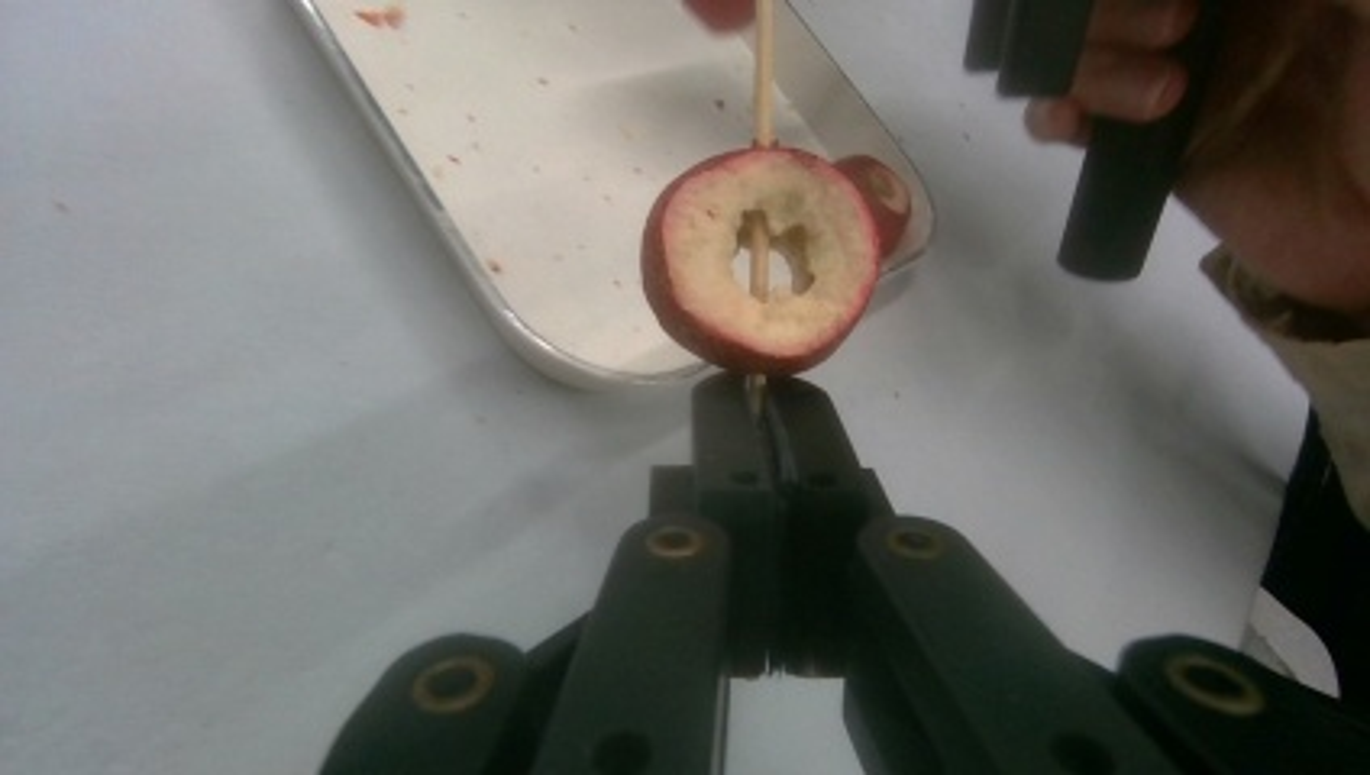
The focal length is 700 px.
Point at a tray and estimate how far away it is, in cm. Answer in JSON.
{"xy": [544, 104], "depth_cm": 17.5}
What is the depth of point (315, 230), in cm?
13.4
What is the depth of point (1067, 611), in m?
0.190
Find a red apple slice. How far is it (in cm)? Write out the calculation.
Position in the image: (757, 337)
Opposite edges: (641, 261), (877, 261)
Apparent size = 877 - 641 = 236 px
True size: about 2.9 cm
Distance from the camera = focal length * true size / apparent size = 700 * 2.9 / 236 = 8.6 cm
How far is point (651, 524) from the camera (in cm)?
7.4
